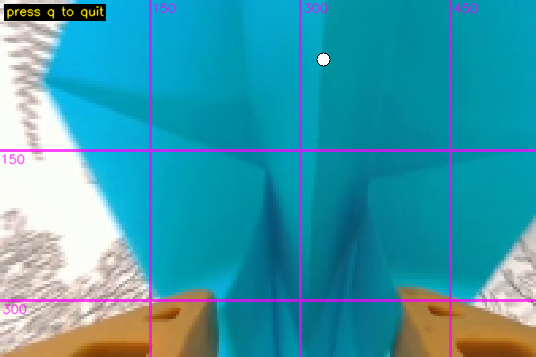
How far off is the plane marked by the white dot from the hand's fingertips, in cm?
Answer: about 5.3 cm
